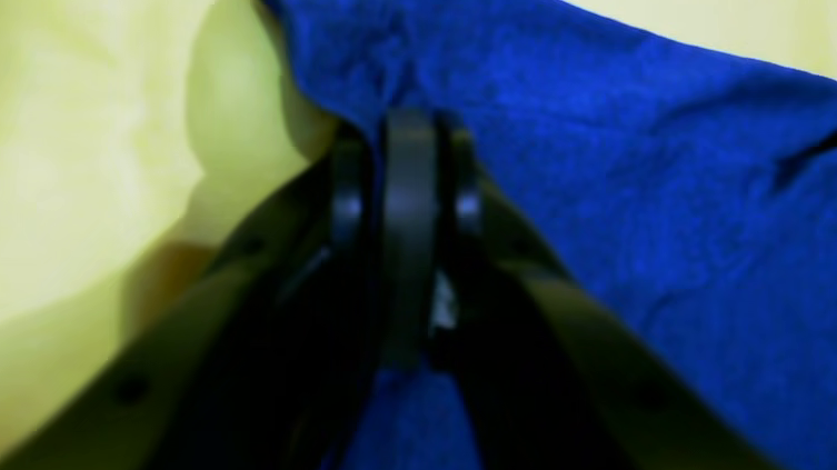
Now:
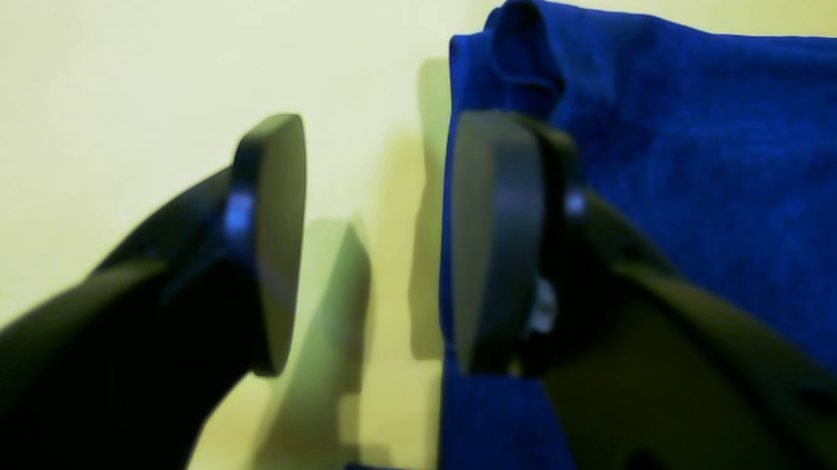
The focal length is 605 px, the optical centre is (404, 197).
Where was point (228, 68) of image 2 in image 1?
out of view
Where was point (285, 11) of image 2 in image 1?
out of view
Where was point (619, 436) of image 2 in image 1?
on the gripper
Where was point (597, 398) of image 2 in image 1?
on the gripper
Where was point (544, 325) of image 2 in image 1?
on the gripper
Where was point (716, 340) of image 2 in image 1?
on the gripper
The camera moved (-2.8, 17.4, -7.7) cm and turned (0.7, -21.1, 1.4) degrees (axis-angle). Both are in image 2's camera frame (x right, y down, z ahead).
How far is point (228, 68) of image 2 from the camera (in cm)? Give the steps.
Same point in image 1: out of view, so can't triangulate
Depth ≈ 16.6 cm
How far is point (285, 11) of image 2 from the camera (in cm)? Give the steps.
Same point in image 1: out of view, so can't triangulate
Depth ≈ 17.1 cm
